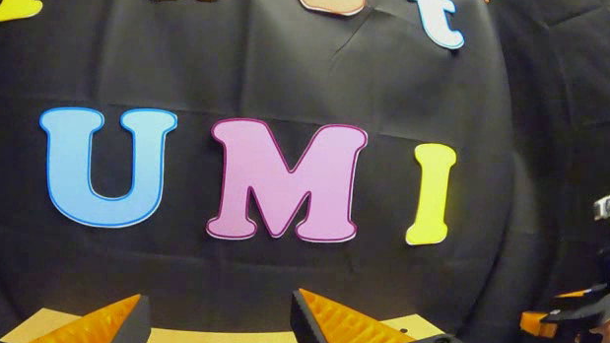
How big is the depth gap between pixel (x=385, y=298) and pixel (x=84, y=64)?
Behind pixel (x=84, y=64), at a greater camera distance, sits pixel (x=385, y=298), by 26.9 centimetres.
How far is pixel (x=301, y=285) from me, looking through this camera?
The depth of pixel (x=301, y=285) is 77.3 centimetres.
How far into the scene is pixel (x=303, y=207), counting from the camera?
Measured from the camera, pixel (x=303, y=207) is 75.3 centimetres away.
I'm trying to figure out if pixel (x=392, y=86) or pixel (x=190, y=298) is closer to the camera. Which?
Between pixel (x=392, y=86) and pixel (x=190, y=298), the one more in the foreground is pixel (x=190, y=298).
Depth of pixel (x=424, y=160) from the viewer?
As far as I can tell, pixel (x=424, y=160) is 82.6 centimetres from the camera.
